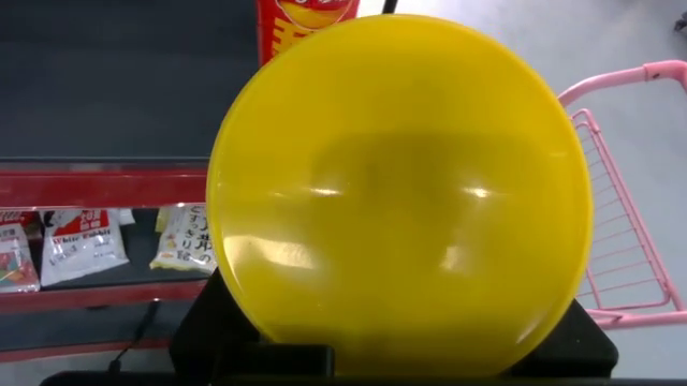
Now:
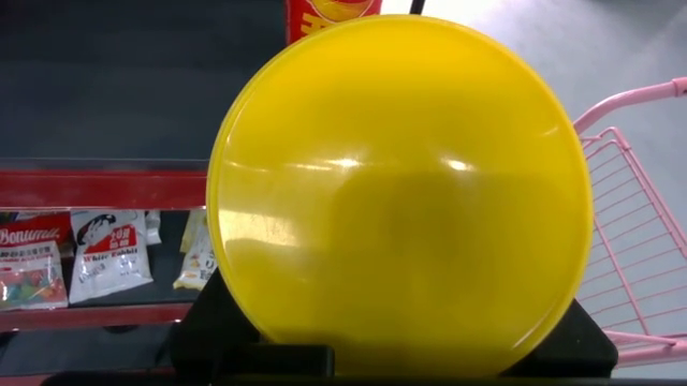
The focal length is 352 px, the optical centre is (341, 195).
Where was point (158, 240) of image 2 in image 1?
[131, 220]
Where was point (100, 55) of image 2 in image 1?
[53, 34]
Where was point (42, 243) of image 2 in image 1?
[6, 226]
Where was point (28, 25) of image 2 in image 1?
out of view
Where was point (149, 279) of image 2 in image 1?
[125, 260]
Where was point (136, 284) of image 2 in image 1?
[111, 265]
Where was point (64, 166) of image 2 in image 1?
[23, 166]
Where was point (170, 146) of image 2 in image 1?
[137, 142]
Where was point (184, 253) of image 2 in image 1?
[159, 233]
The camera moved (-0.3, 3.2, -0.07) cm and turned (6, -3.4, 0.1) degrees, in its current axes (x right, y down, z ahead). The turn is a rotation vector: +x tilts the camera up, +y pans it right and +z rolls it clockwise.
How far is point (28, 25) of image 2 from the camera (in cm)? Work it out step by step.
In image 1: out of view, so can't triangulate
Depth ≈ 40.5 cm
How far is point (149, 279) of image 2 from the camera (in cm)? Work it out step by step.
In image 1: (125, 260)
Lens distortion: small
Corrected for the turn = (125, 260) rotated by (-6, 3.4, -0.1) degrees = (148, 296)
Shift in y = 296 - 279 = 17 px
Pixels from centre = 296 - 195 = 101 px
Depth = (focal length · move down - pixels from centre · move ahead) / shift = (352 · 3.2 - 101 · (-0.07)) / 17 = (1126.4 - (-7.07)) / 17 = 1133.47 / 17 = 66.7 cm
